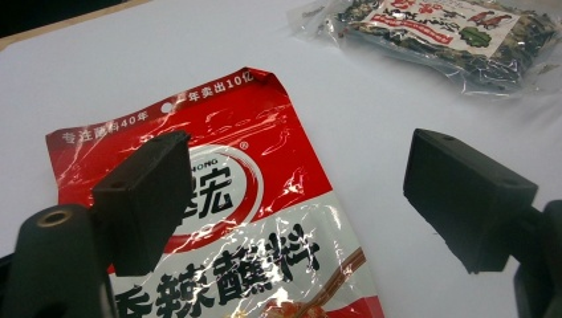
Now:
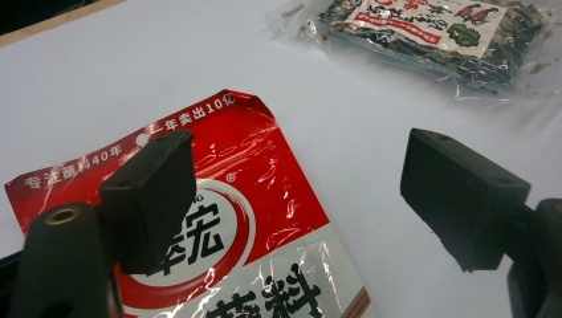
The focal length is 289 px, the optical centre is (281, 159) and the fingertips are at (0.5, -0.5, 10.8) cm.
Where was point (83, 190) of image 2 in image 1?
[111, 149]
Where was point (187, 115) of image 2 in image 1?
[209, 89]
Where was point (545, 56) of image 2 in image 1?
[554, 58]
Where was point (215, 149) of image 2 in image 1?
[231, 120]
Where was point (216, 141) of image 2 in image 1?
[233, 113]
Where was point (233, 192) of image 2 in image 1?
[246, 158]
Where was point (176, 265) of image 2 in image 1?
[188, 218]
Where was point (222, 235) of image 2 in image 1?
[231, 195]
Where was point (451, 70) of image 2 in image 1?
[460, 67]
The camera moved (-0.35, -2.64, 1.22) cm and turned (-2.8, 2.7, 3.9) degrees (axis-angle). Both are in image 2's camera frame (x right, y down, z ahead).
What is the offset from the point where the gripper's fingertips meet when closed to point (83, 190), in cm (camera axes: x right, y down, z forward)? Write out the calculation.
In image 1: (111, 149)
Lens distortion: small
Without the rotation = (111, 149) rotated by (2.8, -2.7, -3.9) degrees = (91, 147)
Disparity in y = 147 - 190 = -43 px
Pixels from centre = 147 - 159 = -12 px
Depth = (focal length * move down - pixels from centre * move ahead) / disparity = (289 * (-2.64) - (-12) * 1.22) / (-43) = (-762.96 - (-14.64)) / (-43) = -748.32 / (-43) = 17.4 cm
Right of the camera = (x - centre x) * depth / focal length = (83 - 281) * 17.4 / 289 = -11.9 cm
Down from the camera = (y - centre y) * depth / focal length = (190 - 159) * 17.4 / 289 = 1.9 cm
From the fingertips = (right, down, depth) - fingertips = (-11.9, 1.9, 17.4) - (0.5, -0.5, 10.8) = (-12.4, 2.4, 6.6) cm
Is that point where the fingertips would close? no
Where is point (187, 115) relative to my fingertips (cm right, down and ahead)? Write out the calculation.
In image 1: (209, 89)
Lens distortion: small
Without the rotation = (209, 89) rotated by (2.8, -2.7, -3.9) degrees = (188, 79)
Disparity in y = 79 - 115 = -36 px
Pixels from centre = 79 - 159 = -80 px
Depth = (focal length * move down - pixels from centre * move ahead) / disparity = (289 * (-2.64) - (-80) * 1.22) / (-36) = (-762.96 - (-97.6)) / (-36) = -665.36 / (-36) = 18.5 cm
Right of the camera = (x - centre x) * depth / focal length = (187 - 281) * 18.5 / 289 = -6.0 cm
Down from the camera = (y - centre y) * depth / focal length = (115 - 159) * 18.5 / 289 = -2.8 cm
From the fingertips = (right, down, depth) - fingertips = (-6.0, -2.8, 18.5) - (0.5, -0.5, 10.8) = (-6.5, -2.3, 7.7) cm
Is that point where the fingertips would close? no
